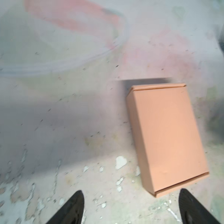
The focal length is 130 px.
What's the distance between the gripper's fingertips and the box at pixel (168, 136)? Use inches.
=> Approximately 4.8 inches.
